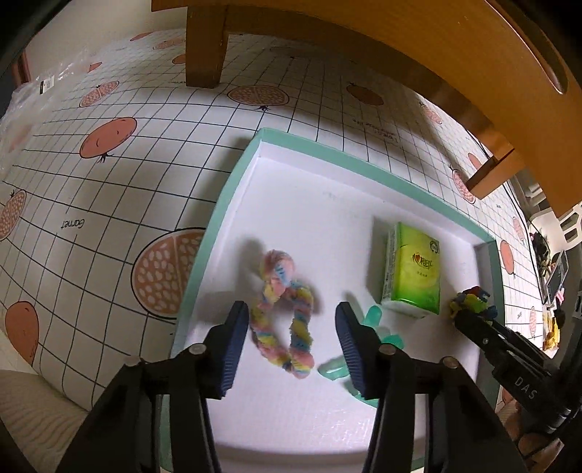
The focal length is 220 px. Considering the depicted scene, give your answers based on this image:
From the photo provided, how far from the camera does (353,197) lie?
0.617ft

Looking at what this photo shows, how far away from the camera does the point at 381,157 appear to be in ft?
0.752

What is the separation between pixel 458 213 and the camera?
0.187m

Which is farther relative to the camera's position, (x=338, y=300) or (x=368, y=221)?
(x=368, y=221)

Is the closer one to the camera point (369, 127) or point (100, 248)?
point (100, 248)

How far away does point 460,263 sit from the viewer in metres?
0.200

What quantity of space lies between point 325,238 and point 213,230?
0.271 ft

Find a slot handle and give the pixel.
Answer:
[546, 47]

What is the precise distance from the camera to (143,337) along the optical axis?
0.114 meters

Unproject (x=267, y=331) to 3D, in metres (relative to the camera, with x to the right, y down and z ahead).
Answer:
(-0.014, 0.049, 0.127)

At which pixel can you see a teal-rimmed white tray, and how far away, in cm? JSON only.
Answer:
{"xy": [233, 189], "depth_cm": 14.2}

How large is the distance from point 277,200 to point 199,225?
62 millimetres

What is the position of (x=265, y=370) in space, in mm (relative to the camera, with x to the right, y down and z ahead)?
(-15, 75, 123)

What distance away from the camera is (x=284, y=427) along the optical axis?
11.1 cm

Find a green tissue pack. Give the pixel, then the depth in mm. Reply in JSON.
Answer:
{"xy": [413, 269], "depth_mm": 147}

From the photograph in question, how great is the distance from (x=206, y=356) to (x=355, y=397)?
4.48 inches

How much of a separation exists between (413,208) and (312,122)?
0.145 meters

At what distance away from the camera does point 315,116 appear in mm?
228

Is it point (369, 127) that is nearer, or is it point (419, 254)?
point (419, 254)

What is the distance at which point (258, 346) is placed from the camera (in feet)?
0.417
